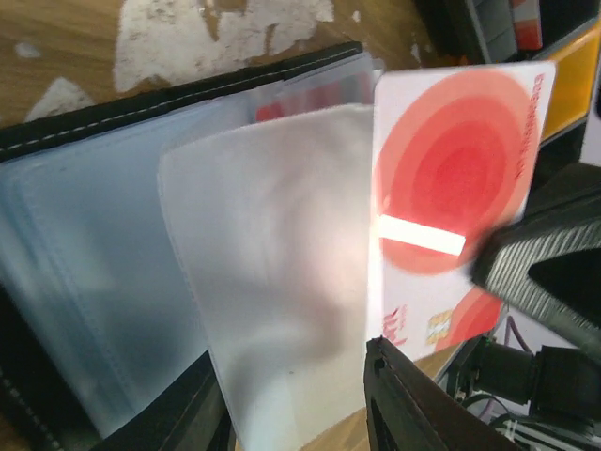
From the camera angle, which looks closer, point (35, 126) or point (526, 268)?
point (35, 126)

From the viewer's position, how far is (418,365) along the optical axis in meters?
0.310

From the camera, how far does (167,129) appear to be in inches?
3.42

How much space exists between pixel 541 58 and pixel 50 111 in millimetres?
258

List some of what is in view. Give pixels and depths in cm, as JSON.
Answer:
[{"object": "red-and-white credit card", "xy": [451, 178], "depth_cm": 9.2}]

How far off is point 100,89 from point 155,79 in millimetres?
14

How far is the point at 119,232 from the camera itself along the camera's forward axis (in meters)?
0.082

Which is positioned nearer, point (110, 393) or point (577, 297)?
point (110, 393)

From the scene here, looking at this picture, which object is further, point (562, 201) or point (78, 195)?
point (562, 201)

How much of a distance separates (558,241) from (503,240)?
0.061 ft

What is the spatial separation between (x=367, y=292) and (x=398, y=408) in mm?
32

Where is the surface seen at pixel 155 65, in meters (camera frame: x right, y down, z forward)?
(-0.035, -0.040, 0.090)

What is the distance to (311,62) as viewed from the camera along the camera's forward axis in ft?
0.412

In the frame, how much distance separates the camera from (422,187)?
0.089 m

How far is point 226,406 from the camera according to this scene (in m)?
0.087

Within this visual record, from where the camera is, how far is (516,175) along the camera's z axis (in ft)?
0.329

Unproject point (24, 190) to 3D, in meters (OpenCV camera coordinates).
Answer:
(-0.051, -0.007, 0.067)

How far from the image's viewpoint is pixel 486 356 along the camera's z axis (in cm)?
44.9
